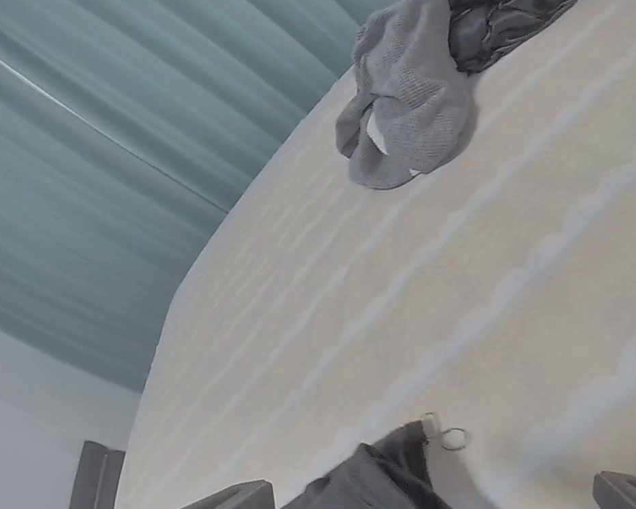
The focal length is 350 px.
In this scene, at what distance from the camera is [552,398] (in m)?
0.115

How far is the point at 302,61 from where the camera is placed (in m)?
1.398

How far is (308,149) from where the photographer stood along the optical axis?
80.2 centimetres

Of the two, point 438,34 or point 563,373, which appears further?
point 438,34

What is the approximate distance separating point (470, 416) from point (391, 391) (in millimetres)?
61

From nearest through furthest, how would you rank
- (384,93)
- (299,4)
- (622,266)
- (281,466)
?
(622,266) → (281,466) → (384,93) → (299,4)

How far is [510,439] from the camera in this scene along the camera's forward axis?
0.398 feet

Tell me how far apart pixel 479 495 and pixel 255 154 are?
1.625 m

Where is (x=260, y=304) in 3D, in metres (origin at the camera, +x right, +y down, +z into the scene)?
(-0.078, 0.065, 0.480)

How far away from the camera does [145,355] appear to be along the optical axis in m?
2.290

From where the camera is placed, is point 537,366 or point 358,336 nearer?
point 537,366

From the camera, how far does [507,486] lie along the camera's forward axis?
11.0 centimetres

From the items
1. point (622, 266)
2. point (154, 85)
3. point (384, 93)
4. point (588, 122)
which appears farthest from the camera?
point (154, 85)

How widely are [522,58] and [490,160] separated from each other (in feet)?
0.493

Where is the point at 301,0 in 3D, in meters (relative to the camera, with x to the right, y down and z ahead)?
(-0.118, -0.979, 1.267)

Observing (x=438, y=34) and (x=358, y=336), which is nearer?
(x=358, y=336)

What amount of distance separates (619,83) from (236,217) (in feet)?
3.495

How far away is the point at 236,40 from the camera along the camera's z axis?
4.417ft

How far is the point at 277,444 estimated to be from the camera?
0.274m

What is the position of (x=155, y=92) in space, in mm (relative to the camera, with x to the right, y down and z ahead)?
(-699, -670, 1438)

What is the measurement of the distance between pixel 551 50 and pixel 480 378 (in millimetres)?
301

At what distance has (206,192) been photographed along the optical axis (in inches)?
66.71

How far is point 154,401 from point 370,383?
829mm
